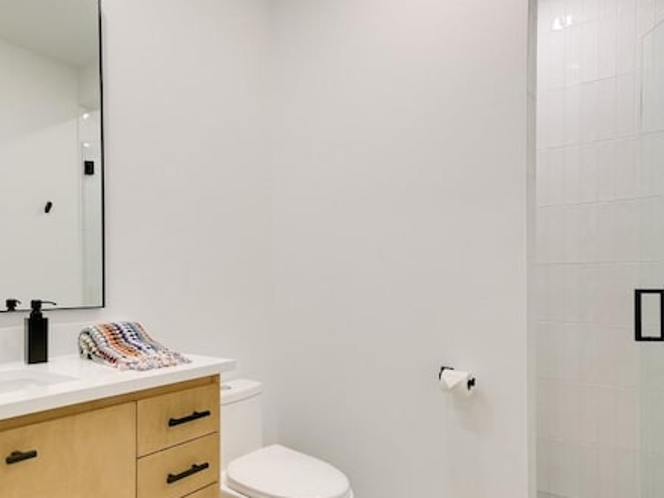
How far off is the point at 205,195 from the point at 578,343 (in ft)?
6.65

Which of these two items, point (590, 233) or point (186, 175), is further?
point (590, 233)

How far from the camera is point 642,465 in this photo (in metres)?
2.19

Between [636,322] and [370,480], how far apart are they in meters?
1.38

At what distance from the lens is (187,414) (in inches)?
53.3

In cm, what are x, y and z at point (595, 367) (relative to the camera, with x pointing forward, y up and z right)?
(243, -62, 137)

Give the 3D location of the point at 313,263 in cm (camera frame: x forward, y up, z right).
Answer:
(234, -7, -9)

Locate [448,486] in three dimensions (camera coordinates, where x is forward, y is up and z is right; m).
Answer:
(1.87, -0.97, 0.47)

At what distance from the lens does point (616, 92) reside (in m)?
2.45

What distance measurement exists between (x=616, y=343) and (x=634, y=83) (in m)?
1.29

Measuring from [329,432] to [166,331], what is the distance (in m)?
0.90

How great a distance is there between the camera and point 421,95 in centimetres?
206

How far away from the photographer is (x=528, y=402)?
174cm

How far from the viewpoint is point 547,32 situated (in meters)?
2.69

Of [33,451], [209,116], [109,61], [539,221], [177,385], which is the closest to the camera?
[33,451]

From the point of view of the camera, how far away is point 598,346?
7.96 feet

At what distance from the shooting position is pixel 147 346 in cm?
160

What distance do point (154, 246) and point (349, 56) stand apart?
123 centimetres

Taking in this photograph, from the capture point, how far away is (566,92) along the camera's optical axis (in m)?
2.62

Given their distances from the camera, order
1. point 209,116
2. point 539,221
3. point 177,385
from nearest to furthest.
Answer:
point 177,385 < point 209,116 < point 539,221

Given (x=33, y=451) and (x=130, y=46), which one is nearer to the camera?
(x=33, y=451)

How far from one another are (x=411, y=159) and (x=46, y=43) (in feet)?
4.53

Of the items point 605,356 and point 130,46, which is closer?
point 130,46
